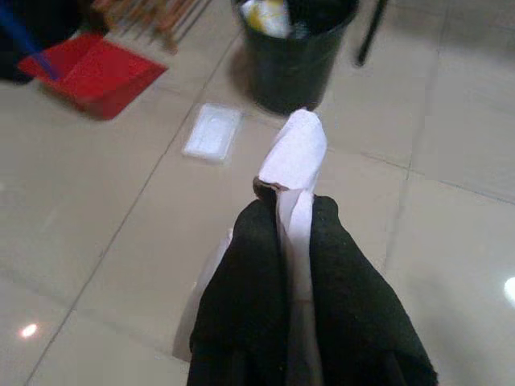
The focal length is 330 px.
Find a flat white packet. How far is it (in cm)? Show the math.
Position in the image: (213, 133)
Edge pixels: (193, 125), (232, 141)
Span in the image = sqrt((232 - 193)^2 + (141 - 125)^2) = 42 px
Real span ≈ 11.4 cm
Depth = focal length * real span / span in the image = 330 * 11.4 / 42 = 89.6 cm
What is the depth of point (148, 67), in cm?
88.2
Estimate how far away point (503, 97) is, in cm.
87.5
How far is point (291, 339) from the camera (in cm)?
6.2
